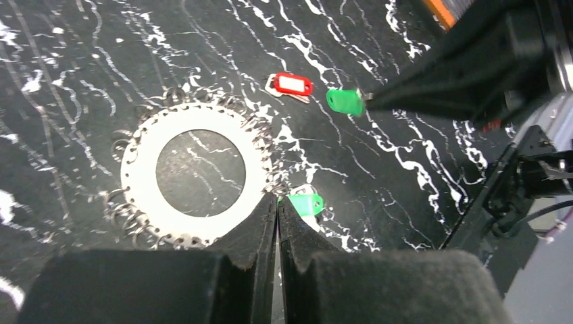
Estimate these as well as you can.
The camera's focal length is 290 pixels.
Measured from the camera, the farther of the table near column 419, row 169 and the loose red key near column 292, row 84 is the table.
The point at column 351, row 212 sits 333 millimeters from the camera.
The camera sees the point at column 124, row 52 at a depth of 274 millimeters.
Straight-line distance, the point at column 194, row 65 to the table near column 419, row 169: 301 millimeters.
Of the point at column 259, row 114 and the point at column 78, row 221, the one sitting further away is the point at column 259, row 114.
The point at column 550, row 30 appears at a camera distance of 138 millimeters.
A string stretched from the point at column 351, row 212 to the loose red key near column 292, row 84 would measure 161 millimeters.
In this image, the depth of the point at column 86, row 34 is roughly 265 millimeters.
